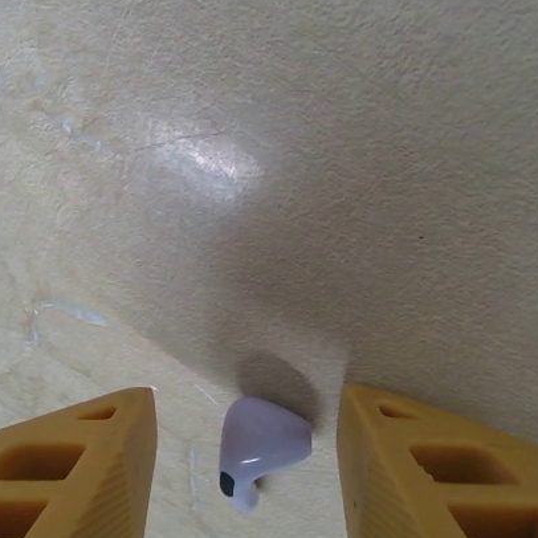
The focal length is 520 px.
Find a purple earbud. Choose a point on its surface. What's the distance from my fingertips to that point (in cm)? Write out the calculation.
Where the fingertips would meet: at (255, 420), depth ≈ 9.4 cm
Purple earbud: at (265, 437), depth ≈ 8.7 cm
Forward = object depth - fingertip depth = 8.7 - 9.4 = -0.7 cm
Right of the fingertips ≈ 0.2 cm
Down from the fingertips ≈ 0.0 cm
Distance = √(forward² + right² + down²) = √((-0.7)² + 0.2² + 0.0²) = 0.7 cm
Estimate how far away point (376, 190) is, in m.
0.072
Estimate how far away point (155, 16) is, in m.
0.075
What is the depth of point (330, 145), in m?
0.072
